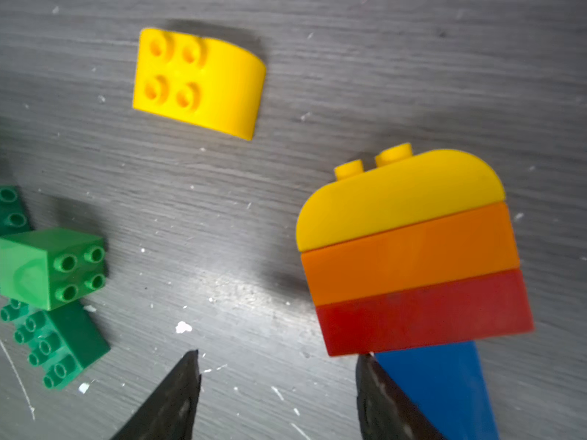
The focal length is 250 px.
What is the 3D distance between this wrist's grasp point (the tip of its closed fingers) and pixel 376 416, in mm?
35

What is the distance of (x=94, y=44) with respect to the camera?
13.2 cm

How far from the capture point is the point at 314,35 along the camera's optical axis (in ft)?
0.352

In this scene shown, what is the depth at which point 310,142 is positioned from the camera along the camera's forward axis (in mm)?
114

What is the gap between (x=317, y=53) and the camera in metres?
0.108

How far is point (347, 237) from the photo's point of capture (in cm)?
8.0

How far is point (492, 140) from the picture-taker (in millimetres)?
99

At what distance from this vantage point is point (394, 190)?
0.247ft

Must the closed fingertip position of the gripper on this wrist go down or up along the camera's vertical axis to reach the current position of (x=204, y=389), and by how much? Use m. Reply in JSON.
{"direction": "down", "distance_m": 0.045}

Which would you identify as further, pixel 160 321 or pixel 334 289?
pixel 160 321

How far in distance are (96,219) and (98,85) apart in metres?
0.073

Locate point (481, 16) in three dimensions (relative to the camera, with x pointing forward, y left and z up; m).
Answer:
(0.095, -0.069, 0.070)

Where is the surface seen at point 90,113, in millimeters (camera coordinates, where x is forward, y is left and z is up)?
(139, 119, 58)

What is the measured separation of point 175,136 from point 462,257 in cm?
13.5

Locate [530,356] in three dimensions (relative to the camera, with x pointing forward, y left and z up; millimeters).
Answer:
(106, -98, -53)

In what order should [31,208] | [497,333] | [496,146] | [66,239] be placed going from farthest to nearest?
[31,208], [66,239], [496,146], [497,333]

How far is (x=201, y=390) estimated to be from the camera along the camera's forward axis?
0.483 feet

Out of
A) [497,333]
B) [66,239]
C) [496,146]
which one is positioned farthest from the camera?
[66,239]

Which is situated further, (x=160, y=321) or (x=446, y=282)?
(x=160, y=321)

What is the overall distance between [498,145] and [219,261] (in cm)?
13.3

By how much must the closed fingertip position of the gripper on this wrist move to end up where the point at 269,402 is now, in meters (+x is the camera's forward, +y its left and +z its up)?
(0.043, 0.010, -0.044)

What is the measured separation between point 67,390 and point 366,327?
0.233 metres

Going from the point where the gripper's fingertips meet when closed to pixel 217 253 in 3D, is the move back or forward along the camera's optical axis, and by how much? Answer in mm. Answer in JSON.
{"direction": "forward", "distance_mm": 38}

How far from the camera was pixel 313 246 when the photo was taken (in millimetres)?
83

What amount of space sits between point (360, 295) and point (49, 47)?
0.694 feet

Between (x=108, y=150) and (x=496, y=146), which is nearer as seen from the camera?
(x=496, y=146)

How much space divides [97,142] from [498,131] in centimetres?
19.9
